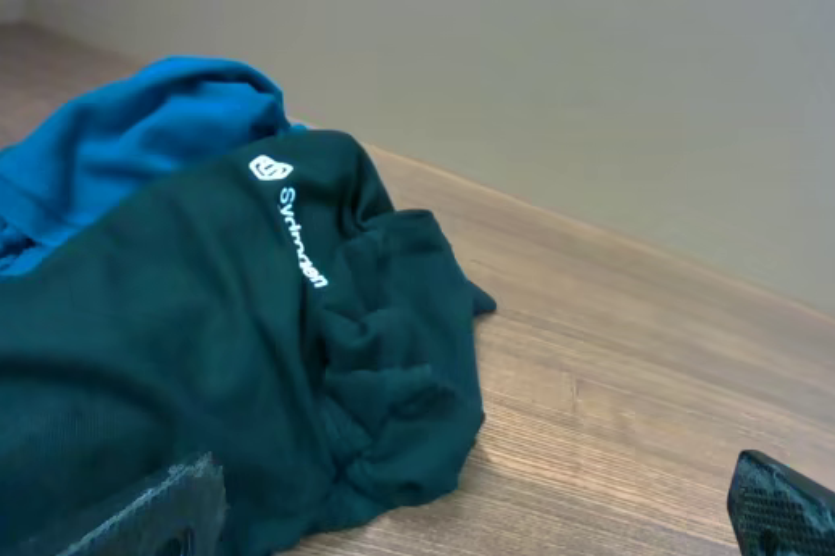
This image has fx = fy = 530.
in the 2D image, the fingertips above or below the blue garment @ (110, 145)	below
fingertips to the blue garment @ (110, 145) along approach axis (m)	0.233
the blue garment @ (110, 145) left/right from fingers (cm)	21.4 left
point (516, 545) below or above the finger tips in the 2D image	below
